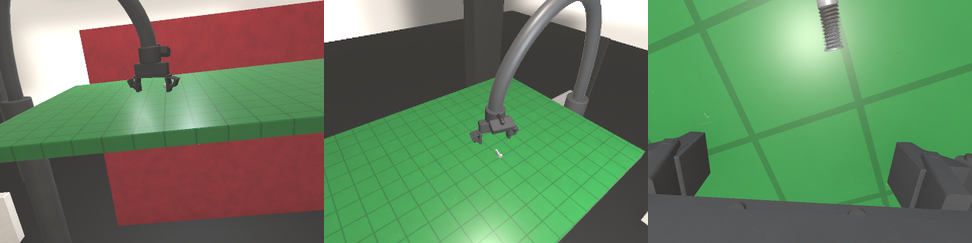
In this picture, how far from the camera is the bolt at (828,11)?
Options: 220 mm | 82 mm | 134 mm | 50 mm
-> 82 mm
Estimate the camera's range to the point at (819,81).
Options: 191 mm | 100 mm | 366 mm | 701 mm
-> 100 mm
Find the distance between the bolt at (828,11) and the point at (682,1).
Options: 59 mm | 86 mm
-> 59 mm
What's the depth to the point at (657,4)?
Options: 45 mm | 89 mm | 22 mm | 11 mm
-> 89 mm
How much distance separates the camera from the point at (957,192)?
Options: 67 mm | 14 mm | 31 mm
-> 67 mm
